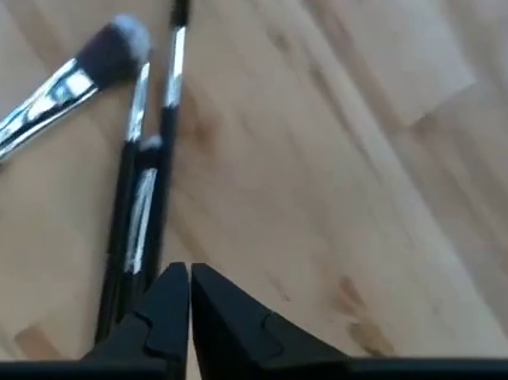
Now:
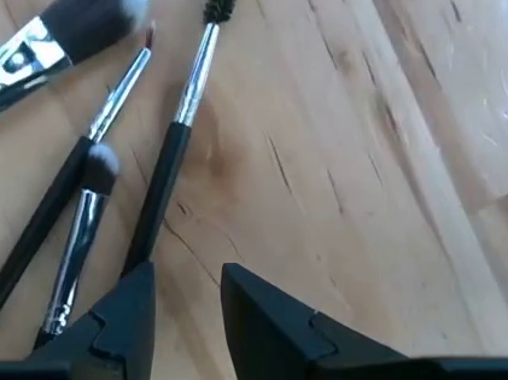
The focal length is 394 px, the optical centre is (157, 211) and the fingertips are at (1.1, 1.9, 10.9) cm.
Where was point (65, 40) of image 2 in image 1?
[93, 75]
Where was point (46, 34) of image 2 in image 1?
[78, 71]
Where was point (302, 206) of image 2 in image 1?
[266, 154]
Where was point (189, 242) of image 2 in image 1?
[188, 191]
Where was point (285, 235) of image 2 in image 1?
[256, 176]
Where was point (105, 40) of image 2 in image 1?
[120, 76]
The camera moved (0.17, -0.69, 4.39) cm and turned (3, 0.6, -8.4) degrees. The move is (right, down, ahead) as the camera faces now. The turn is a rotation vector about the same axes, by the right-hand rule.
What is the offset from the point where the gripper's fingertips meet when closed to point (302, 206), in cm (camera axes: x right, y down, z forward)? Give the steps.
Same point in image 1: (266, 154)
Lens distortion: small
Corrected for the turn = (266, 154) rotated by (-3, -0.6, 8.4) degrees = (267, 191)
Parallax in x = 267 − 302 = -35 px
Pixels from centre = 267 − 157 = 110 px
Depth = (focal length × move right − pixels from centre × move ahead) ÷ parallax = (394 × 0.17 − 110 × 4.39) ÷ (-35) = (66.98 − 482.9) ÷ (-35) = -415.92 ÷ (-35) = 11.9 cm
Right of the camera = (x − centre x) × depth ÷ focal length = (302 − 157) × 11.9 ÷ 394 = 4.4 cm
Down from the camera = (y − centre y) × depth ÷ focal length = (206 − 211) × 11.9 ÷ 394 = -0.2 cm
Offset = (right, down, depth) − fingertips = (4.4, -0.2, 11.9) − (1.1, 1.9, 10.9) = (3.3, -2.1, 1.0) cm
Would closing now pinch that exact spot? no
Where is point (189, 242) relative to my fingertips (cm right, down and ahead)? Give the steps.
Same point in image 1: (188, 191)
Lens distortion: small
Corrected for the turn = (188, 191) rotated by (-3, -0.6, 8.4) degrees = (185, 216)
Parallax in y = 216 − 242 = -26 px
Pixels from centre = 216 − 211 = 5 px
Depth = (focal length × move down − pixels from centre × move ahead) ÷ parallax = (394 × (-0.69) − 5 × 4.39) ÷ (-26) = (-271.86 − 21.95) ÷ (-26) = -293.81 ÷ (-26) = 11.3 cm
Right of the camera = (x − centre x) × depth ÷ focal length = (189 − 157) × 11.3 ÷ 394 = 0.9 cm
Down from the camera = (y − centre y) × depth ÷ focal length = (242 − 211) × 11.3 ÷ 394 = 0.9 cm
Offset = (right, down, depth) − fingertips = (0.9, 0.9, 11.3) − (1.1, 1.9, 10.9) = (-0.2, -1.0, 0.4) cm
Would closing now pinch that exact spot? maybe
